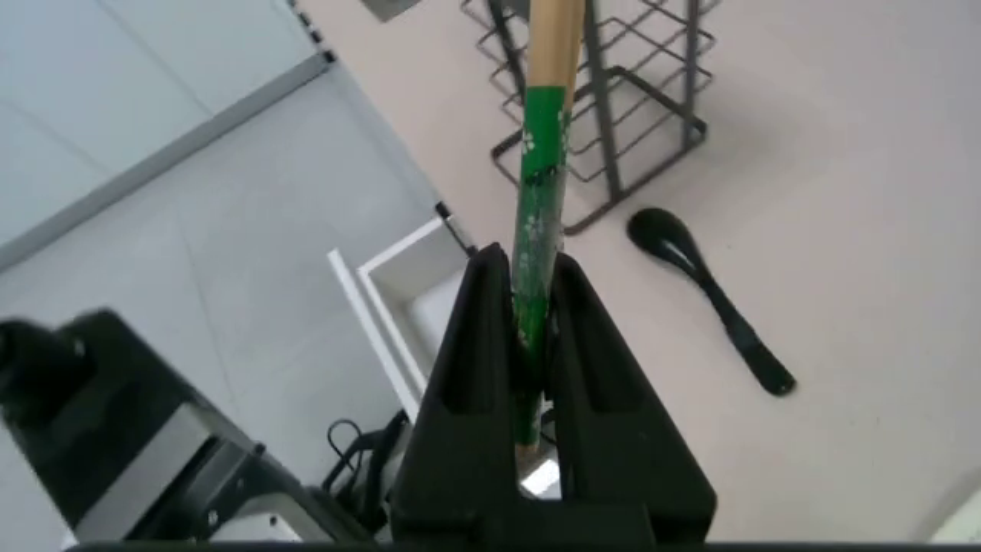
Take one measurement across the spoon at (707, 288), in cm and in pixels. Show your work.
Physical span ≈ 15.8 cm
Endpoints: (639, 212), (794, 385)
Span in the image = √((794 - 639)² + (385 - 212)²) = 232 px
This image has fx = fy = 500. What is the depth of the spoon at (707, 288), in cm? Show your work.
Distance from the camera = focal length · physical span / span in the image = 500 · 15.8 / 232 = 34.1 cm
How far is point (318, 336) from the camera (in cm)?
136.9
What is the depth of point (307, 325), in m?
1.39
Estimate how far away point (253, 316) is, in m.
1.48
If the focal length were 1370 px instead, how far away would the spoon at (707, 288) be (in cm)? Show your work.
Distance from the camera = focal length · physical span / span in the image = 1370 · 15.8 / 232 = 93.3 cm
